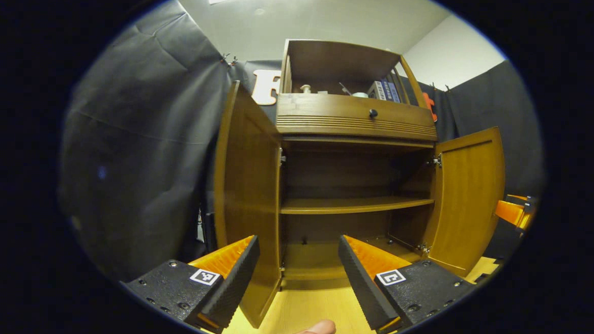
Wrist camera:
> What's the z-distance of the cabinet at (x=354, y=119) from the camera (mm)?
414 mm
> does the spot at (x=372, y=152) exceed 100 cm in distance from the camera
Nope
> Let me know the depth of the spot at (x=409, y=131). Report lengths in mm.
405 mm
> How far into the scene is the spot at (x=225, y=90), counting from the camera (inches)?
31.9 in
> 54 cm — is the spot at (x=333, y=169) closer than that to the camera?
Nope
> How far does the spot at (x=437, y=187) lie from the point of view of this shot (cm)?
38.8 cm
